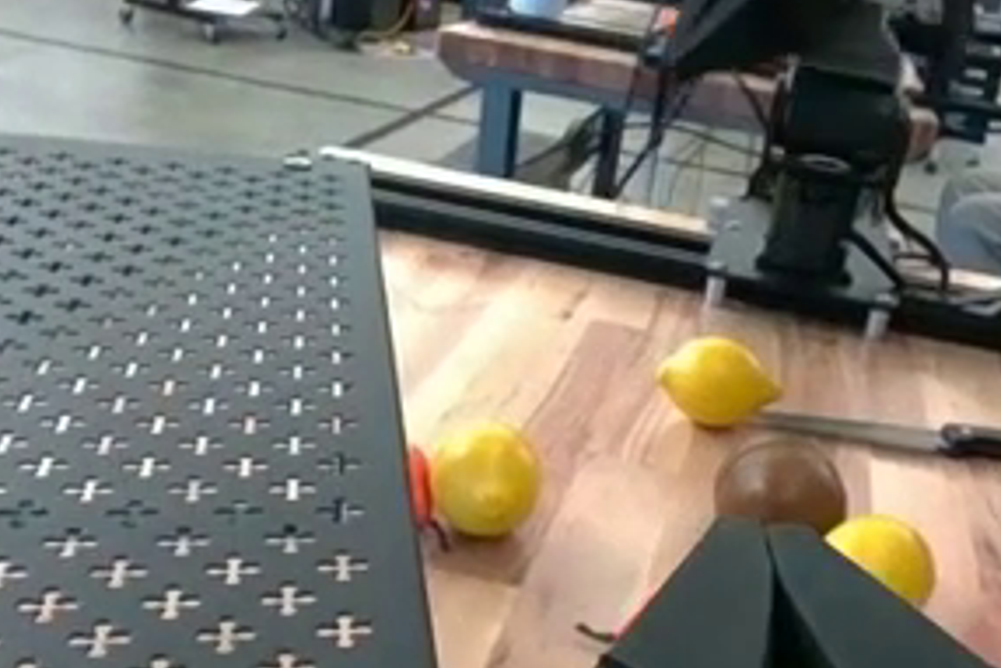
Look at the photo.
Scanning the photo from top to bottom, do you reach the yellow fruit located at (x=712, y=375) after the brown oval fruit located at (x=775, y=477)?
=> no
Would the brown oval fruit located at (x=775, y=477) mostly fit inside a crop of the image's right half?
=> yes
